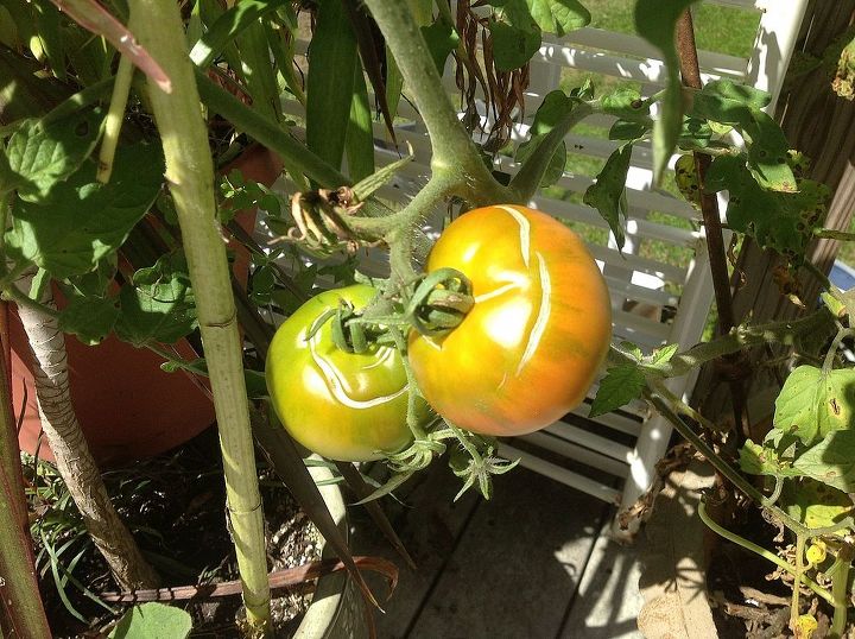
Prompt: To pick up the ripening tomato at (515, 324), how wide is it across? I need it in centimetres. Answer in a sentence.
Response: To fit around the ripening tomato at (515, 324), the fingers should spread 7.0 cm.

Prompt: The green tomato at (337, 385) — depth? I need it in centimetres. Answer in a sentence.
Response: Seen from the camera, the green tomato at (337, 385) lies at a depth of 47.8 cm.

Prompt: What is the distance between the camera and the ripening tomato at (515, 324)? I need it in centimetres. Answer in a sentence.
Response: The ripening tomato at (515, 324) sits 42.2 cm from the camera.

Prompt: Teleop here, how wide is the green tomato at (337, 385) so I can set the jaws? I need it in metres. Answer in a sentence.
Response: The estimated width of the green tomato at (337, 385) is 0.068 m.

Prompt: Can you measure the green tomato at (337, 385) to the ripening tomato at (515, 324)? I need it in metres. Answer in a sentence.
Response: As the crow flies, the green tomato at (337, 385) to the ripening tomato at (515, 324) is 0.090 m.

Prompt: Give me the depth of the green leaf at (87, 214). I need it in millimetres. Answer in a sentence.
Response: The green leaf at (87, 214) is at a depth of 466 mm.

